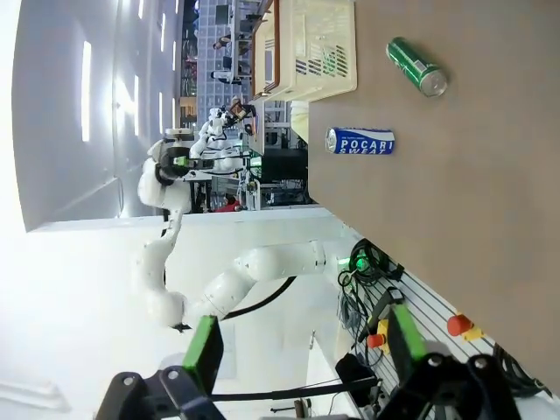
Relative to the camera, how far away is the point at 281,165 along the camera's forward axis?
2.747 metres

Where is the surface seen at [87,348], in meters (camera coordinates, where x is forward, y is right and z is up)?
(1.694, -1.277, -0.879)

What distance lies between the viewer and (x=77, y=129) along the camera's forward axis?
2167 mm

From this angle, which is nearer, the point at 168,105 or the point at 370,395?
the point at 370,395

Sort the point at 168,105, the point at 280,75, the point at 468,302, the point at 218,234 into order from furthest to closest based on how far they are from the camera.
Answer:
1. the point at 168,105
2. the point at 218,234
3. the point at 280,75
4. the point at 468,302

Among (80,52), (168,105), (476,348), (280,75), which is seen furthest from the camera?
(168,105)

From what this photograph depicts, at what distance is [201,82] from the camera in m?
4.326

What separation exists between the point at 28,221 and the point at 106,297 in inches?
29.47

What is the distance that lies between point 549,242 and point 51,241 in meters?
2.124

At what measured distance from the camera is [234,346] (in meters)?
1.871

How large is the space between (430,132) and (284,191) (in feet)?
9.600

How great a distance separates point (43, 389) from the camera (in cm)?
169.9

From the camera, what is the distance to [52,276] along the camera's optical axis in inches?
62.36

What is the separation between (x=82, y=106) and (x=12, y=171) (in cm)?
98.6

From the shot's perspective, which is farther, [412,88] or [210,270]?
[210,270]

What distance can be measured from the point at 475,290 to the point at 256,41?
98.5cm

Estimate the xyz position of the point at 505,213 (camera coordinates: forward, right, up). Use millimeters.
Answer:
(336, 292, 3)

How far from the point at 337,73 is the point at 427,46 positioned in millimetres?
288

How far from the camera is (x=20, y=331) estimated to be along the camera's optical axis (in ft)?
5.207

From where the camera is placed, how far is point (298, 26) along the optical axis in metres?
0.646

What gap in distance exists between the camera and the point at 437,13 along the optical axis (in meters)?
0.397

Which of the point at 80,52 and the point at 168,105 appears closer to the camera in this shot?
the point at 80,52

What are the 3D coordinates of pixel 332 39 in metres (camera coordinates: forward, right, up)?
(0.675, 0.128, 0.425)
